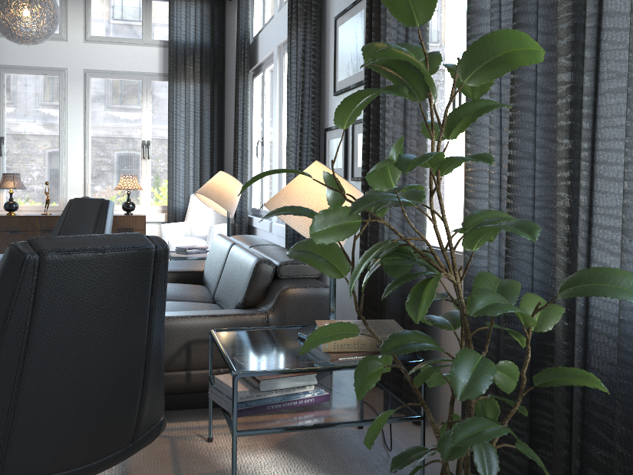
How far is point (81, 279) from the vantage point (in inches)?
59.9

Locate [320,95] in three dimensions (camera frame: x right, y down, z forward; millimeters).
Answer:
(24, -891, 4223)

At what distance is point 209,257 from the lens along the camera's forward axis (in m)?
4.14

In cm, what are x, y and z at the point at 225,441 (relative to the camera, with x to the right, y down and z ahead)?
(-33, 74, 252)

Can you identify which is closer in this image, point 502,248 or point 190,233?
point 502,248

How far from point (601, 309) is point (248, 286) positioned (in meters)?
1.59

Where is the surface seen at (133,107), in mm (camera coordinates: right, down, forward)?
(-1921, -1367, 7054)

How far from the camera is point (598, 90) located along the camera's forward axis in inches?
62.3

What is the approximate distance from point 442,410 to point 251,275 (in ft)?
3.08

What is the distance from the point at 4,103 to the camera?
6.71 metres

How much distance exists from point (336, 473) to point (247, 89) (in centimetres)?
478

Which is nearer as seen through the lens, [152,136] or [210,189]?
[210,189]

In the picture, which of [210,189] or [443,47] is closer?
[443,47]

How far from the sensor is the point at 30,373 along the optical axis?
1523 mm

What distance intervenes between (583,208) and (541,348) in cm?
49

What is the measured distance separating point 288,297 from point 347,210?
132 cm

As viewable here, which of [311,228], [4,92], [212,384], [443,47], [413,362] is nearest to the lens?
[311,228]

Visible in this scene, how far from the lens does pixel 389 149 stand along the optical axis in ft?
9.48

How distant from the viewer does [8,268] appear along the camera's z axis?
145 cm

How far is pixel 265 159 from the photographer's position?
6.35m

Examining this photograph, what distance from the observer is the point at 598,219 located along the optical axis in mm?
1595

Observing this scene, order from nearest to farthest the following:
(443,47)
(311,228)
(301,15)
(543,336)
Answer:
(311,228) < (543,336) < (443,47) < (301,15)

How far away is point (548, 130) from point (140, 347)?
4.03ft
